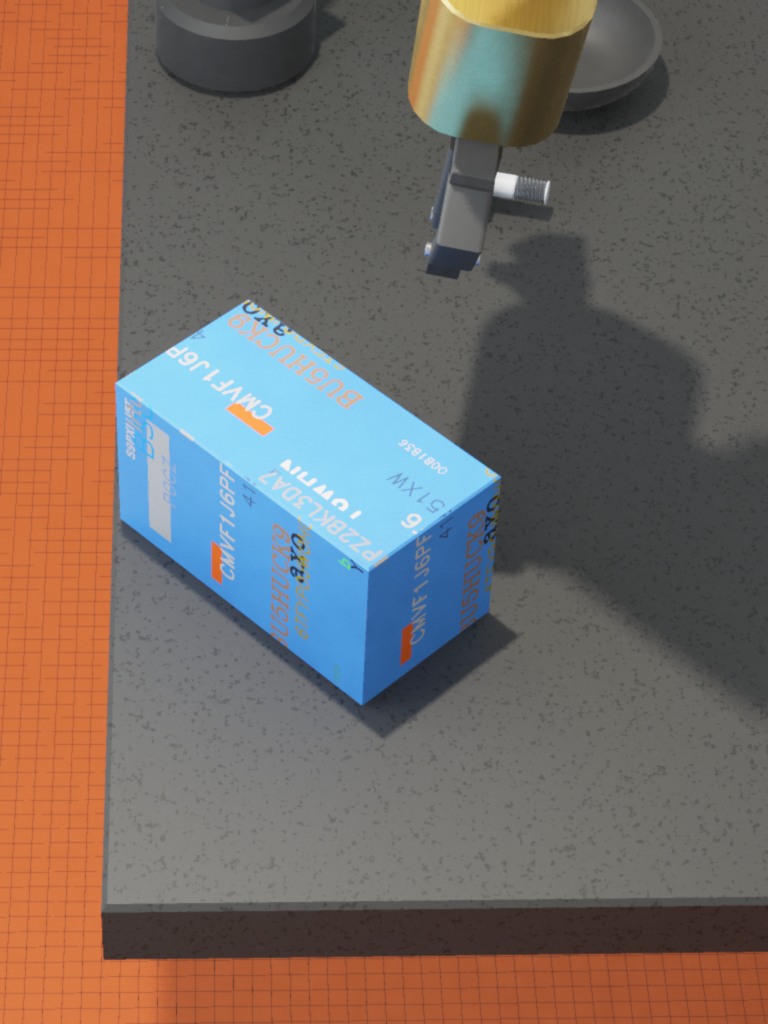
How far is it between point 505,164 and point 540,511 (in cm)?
20.2

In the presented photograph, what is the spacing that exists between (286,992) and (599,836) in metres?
0.812

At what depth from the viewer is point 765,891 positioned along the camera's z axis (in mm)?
996

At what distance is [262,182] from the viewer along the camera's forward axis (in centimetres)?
124.2

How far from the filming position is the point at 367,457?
1.032 metres

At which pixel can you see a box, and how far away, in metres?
(306, 499), 1.017 metres

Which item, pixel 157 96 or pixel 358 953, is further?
pixel 157 96

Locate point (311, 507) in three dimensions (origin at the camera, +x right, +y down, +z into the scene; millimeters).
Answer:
(-24, -2, 1015)

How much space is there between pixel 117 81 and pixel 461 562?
142.2 cm

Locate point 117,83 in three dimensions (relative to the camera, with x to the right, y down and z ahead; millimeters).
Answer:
(-212, -340, 2395)

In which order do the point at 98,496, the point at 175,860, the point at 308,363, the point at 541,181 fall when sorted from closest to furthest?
1. the point at 175,860
2. the point at 308,363
3. the point at 541,181
4. the point at 98,496

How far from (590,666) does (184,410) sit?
0.169 m

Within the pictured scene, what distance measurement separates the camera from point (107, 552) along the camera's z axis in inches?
80.17

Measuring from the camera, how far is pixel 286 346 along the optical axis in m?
1.070

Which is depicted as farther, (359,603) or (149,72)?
(149,72)

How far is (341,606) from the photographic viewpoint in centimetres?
102.0

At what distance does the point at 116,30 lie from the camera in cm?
244.3

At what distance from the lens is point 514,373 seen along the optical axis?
3.828ft
